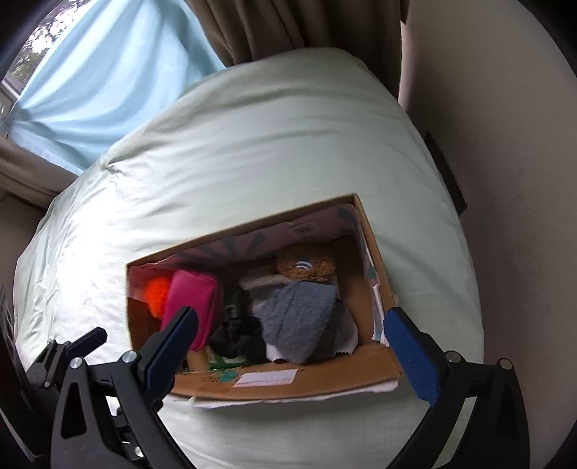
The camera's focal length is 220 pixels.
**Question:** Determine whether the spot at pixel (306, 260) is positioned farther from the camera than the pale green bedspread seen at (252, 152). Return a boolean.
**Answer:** false

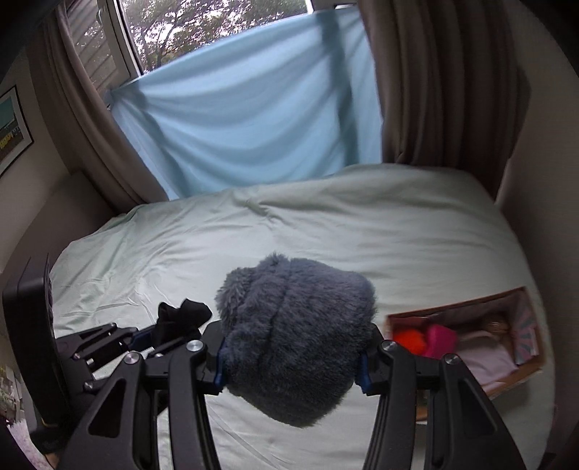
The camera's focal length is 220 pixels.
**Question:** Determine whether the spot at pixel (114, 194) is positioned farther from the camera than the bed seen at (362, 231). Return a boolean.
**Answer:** true

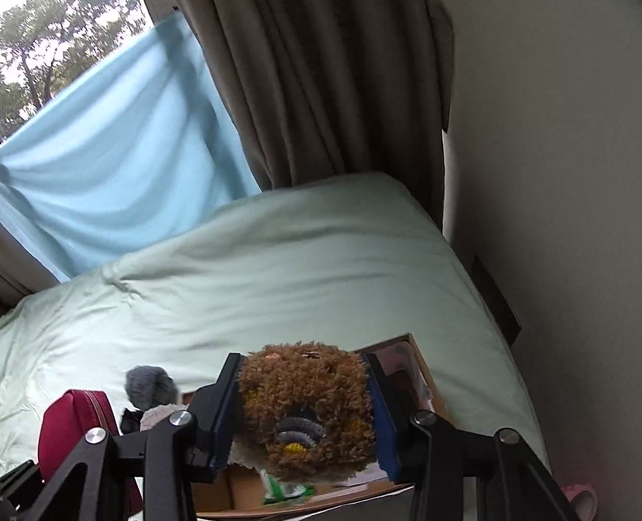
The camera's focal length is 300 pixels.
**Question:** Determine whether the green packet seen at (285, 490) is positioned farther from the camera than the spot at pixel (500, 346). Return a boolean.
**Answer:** false

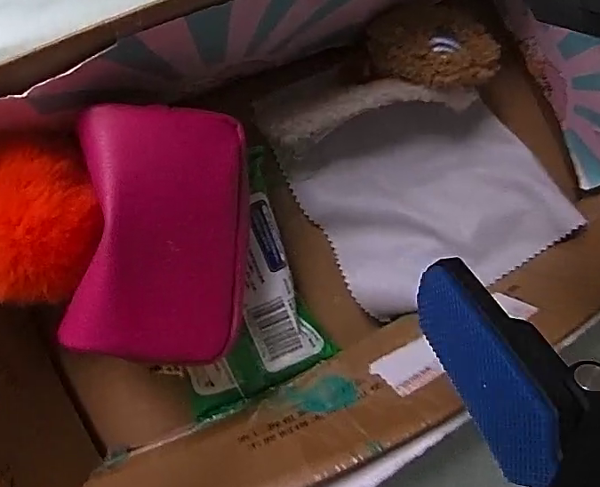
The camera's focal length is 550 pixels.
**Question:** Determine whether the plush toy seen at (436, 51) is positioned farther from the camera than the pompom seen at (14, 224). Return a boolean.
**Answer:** true

